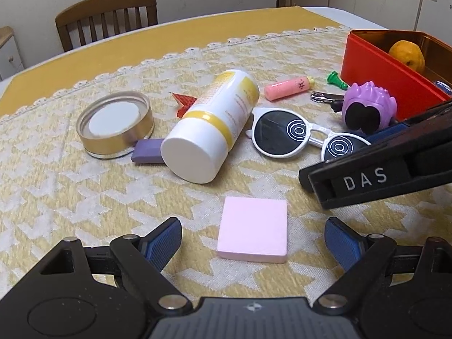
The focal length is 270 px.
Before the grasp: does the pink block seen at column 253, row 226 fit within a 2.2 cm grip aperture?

no

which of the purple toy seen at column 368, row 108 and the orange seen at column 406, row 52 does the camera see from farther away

the orange

